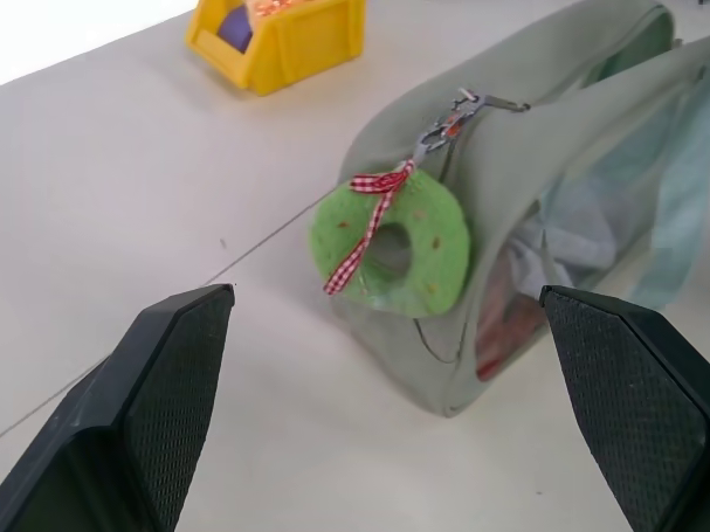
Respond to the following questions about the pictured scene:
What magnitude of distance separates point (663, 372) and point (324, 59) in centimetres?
48.3

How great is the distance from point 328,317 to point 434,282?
135 millimetres

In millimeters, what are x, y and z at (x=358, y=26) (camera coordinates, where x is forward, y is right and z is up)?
(484, 4, 252)

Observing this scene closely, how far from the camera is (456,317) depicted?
188 mm

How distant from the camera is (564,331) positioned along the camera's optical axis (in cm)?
9.6

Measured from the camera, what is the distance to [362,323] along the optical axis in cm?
26.0

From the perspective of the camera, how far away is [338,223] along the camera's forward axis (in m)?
0.194

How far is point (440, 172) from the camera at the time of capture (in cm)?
17.8

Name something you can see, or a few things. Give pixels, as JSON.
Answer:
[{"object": "green plush keychain", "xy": [391, 246]}]

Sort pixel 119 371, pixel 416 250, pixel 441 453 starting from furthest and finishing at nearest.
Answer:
pixel 441 453
pixel 416 250
pixel 119 371

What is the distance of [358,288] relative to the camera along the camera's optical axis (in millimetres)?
199

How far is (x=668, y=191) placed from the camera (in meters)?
0.239

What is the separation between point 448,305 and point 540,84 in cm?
11.6

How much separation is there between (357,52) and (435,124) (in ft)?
1.219

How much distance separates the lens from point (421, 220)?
17.5cm

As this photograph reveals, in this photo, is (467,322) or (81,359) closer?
(467,322)

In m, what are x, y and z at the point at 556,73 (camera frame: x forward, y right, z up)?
(0.222, 0.096, 0.093)

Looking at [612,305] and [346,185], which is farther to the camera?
[346,185]
